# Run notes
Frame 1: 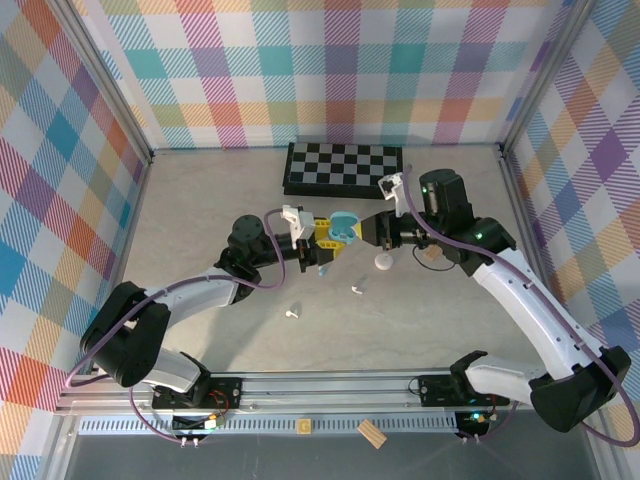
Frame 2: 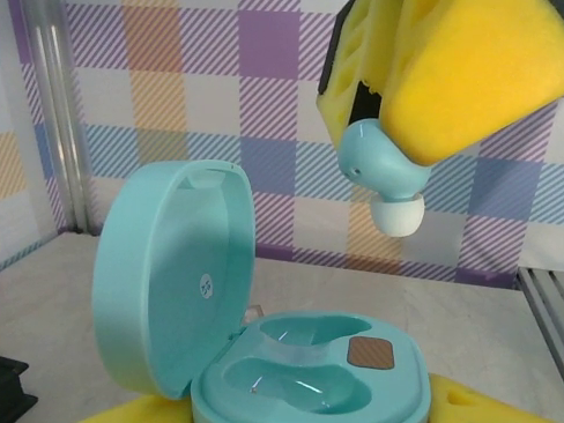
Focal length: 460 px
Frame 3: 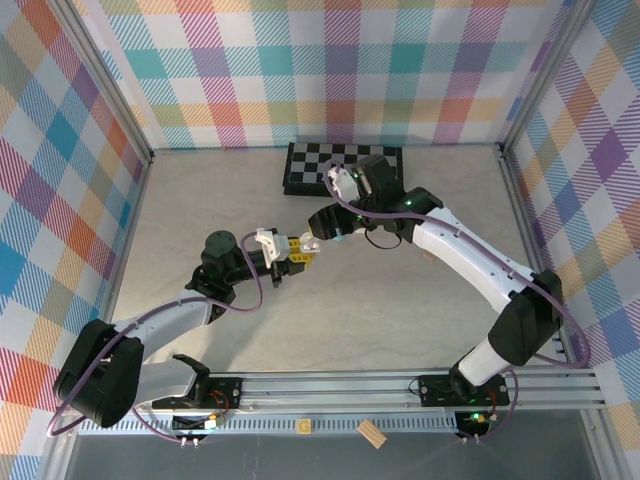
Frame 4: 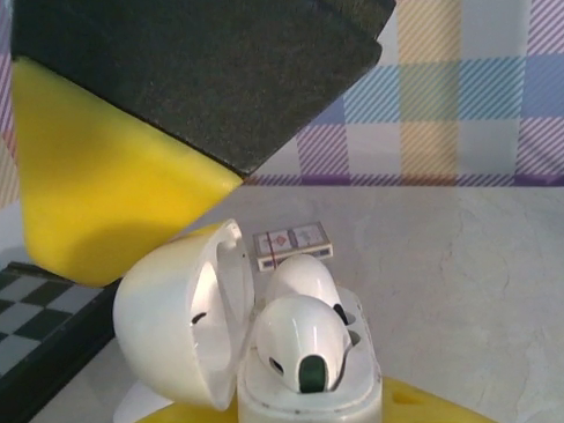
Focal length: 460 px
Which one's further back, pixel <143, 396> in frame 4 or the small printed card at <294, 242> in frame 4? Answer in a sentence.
The small printed card at <294, 242> in frame 4 sits farther back.

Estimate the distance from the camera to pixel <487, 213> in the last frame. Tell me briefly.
0.571 m.

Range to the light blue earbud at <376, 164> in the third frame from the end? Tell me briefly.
0.091 m.

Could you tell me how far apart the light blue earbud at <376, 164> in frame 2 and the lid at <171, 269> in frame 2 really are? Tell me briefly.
Close to 0.045 m.

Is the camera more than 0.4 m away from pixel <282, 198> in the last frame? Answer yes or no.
Yes.

